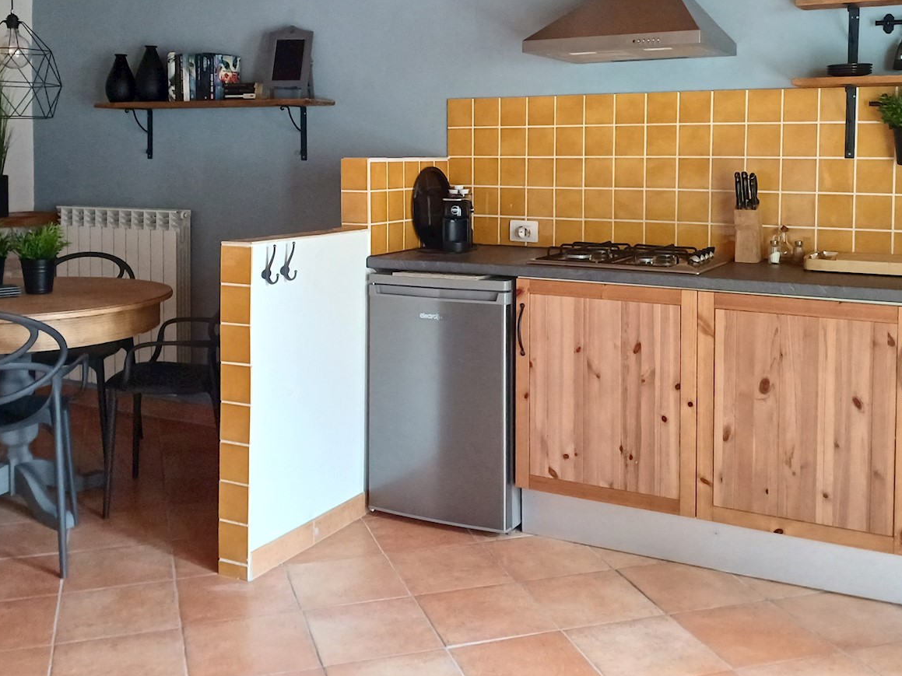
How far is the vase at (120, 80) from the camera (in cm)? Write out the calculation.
Edge pixels: (120, 53), (120, 101)
True span ≈ 23.3 cm
Span in pixels = 101 - 53 = 48 px
Focal length ≈ 990 px
Depth = focal length · true span / span in pixels = 990 · 23.3 / 48 = 480.6 cm
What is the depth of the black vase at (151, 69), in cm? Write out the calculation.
Edge pixels: (151, 44), (151, 101)
True span ≈ 26.7 cm
Span in pixels = 101 - 44 = 57 px
Depth = focal length · true span / span in pixels = 990 · 26.7 / 57 = 463.7 cm
